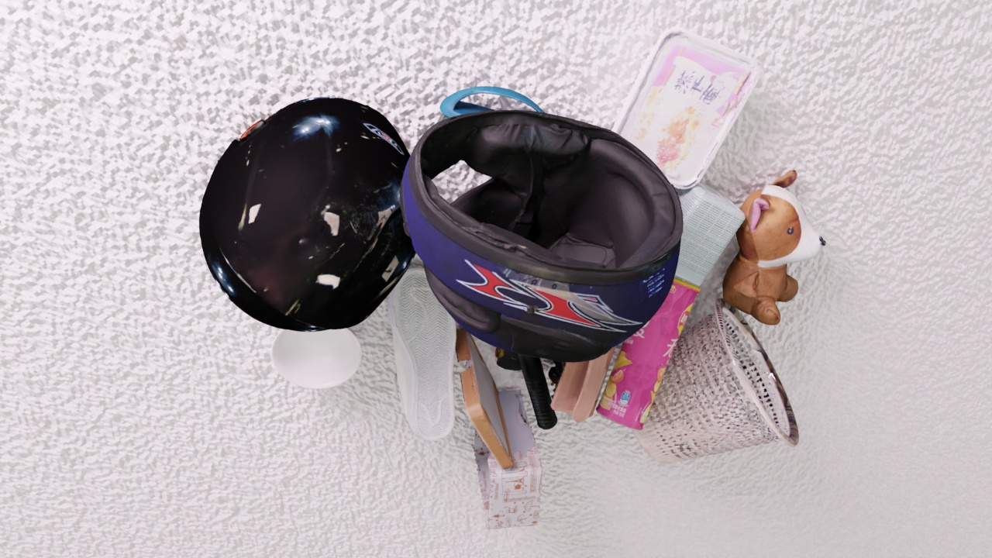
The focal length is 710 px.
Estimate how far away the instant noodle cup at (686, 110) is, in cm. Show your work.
Edges: (747, 57), (674, 187)
Actual size ~ 18.0 cm
Apparent size = sqrt((747 - 674)**2 + (187 - 57)**2) = 149 px
Depth = focal length * actual size / apparent size = 710 * 18.0 / 149 = 85.8 cm
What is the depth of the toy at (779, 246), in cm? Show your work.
Edges: (796, 171), (723, 300)
Actual size ~ 20.0 cm
Apparent size = sqrt((796 - 723)**2 + (300 - 171)**2) = 148 px
Depth = focal length * actual size / apparent size = 710 * 20.0 / 148 = 95.9 cm
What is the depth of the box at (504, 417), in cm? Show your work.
Edges: (462, 329), (499, 529)
Actual size ~ 29.3 cm
Apparent size = sqrt((499 - 462)**2 + (529 - 329)**2) = 203 px
Depth = focal length * actual size / apparent size = 710 * 29.3 / 203 = 102.5 cm
